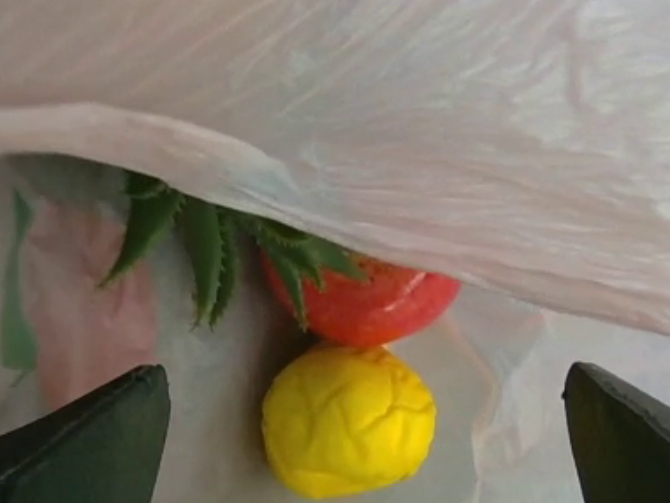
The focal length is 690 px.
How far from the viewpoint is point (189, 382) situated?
0.778 ft

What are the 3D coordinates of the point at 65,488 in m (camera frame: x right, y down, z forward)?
(-0.039, 0.035, 0.100)

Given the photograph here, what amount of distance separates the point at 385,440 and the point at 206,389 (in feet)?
0.221

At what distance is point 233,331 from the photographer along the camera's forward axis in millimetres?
259

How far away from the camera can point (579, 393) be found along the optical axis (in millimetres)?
134

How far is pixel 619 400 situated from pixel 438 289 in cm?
13.8

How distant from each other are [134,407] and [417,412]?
14.8 cm

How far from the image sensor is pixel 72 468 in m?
0.102

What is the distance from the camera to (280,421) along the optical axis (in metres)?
0.251

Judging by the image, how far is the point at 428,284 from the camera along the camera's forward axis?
0.247 metres

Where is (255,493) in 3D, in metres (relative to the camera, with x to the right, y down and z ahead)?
(-0.031, 0.093, 0.262)

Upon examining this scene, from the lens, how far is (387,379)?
253mm

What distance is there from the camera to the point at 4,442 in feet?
0.324

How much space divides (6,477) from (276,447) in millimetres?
173

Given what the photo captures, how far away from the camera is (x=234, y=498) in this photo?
0.834 ft

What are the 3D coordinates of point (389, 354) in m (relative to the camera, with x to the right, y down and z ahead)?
(0.021, 0.040, 0.264)
